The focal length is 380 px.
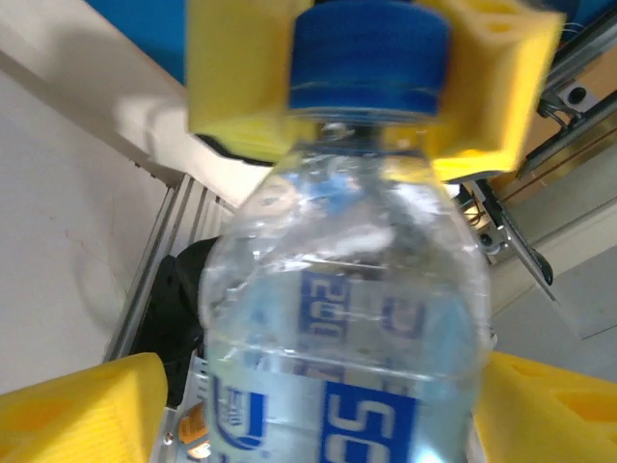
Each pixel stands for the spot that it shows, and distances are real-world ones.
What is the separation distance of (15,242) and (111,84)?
1.039ft

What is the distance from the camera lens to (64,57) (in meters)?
0.56

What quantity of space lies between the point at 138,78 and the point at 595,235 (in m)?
2.23

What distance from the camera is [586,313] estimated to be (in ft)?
7.00

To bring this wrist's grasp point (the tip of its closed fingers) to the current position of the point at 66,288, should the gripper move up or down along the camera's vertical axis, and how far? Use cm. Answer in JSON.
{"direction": "down", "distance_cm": 2.6}

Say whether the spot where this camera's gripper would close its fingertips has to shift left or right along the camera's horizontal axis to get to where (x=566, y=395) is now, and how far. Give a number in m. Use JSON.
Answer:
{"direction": "right", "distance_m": 0.046}

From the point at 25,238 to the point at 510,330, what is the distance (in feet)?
7.78

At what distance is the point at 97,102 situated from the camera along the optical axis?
606 millimetres

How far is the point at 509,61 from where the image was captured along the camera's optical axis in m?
0.07

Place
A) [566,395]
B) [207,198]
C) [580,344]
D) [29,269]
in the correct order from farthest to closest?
1. [580,344]
2. [207,198]
3. [29,269]
4. [566,395]

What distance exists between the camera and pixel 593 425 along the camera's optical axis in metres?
0.06

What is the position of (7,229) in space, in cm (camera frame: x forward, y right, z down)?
(38.8, -31.2, -0.2)

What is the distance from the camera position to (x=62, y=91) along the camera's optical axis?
59.1 cm

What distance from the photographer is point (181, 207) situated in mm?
624

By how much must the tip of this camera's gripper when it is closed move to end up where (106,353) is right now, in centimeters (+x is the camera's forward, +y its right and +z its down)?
(29.5, -21.1, 9.2)

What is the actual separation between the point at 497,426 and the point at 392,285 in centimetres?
4.1

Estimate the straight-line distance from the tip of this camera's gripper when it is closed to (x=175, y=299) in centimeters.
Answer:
37.2

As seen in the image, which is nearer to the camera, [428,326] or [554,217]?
[428,326]

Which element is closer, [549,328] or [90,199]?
[90,199]

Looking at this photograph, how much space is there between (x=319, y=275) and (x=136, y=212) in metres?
0.53

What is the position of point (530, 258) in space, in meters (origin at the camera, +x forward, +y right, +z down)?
(0.686, 0.404, 0.049)

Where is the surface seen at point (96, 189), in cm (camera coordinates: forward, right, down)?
(51.1, -28.8, -5.6)

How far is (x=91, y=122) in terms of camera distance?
59.4 cm

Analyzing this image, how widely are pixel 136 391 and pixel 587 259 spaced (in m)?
2.43

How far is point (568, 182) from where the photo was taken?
2063 millimetres

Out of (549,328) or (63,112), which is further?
(549,328)

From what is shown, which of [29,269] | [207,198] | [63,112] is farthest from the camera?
[207,198]
